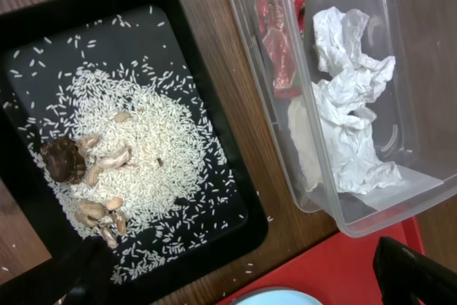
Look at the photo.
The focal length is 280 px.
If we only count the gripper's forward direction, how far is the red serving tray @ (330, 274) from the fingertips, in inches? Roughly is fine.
7 inches
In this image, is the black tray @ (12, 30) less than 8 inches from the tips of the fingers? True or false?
false
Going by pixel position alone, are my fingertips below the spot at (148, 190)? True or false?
true
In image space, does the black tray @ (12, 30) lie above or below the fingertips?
above
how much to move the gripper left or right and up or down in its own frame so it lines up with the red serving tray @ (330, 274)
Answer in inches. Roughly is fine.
right by 5 inches / down by 9 inches
